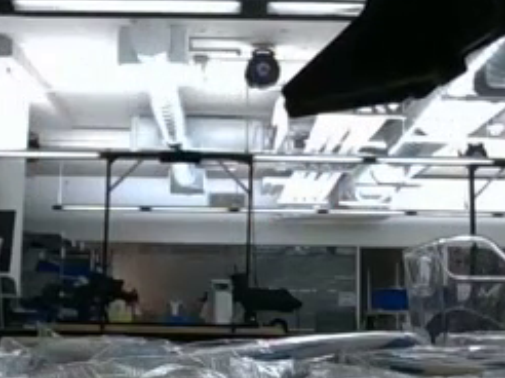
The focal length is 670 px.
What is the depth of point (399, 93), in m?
0.42
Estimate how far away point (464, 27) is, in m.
0.29
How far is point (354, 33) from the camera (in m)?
0.34
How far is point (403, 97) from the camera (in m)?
0.42
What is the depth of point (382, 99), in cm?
41.6
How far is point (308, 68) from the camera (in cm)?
35.5
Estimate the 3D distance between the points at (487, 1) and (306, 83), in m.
0.10
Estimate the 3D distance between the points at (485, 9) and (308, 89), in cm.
9.8
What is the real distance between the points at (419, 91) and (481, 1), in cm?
15.0
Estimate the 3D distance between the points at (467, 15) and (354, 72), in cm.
7.0
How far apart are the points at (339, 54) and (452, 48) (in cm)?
6.3
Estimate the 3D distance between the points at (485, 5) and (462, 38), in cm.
1.6
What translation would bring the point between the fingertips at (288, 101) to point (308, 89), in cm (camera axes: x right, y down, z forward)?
0.7, 0.2, -3.6
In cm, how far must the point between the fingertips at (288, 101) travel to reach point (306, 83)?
3.6
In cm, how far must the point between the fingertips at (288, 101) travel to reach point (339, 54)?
5.3
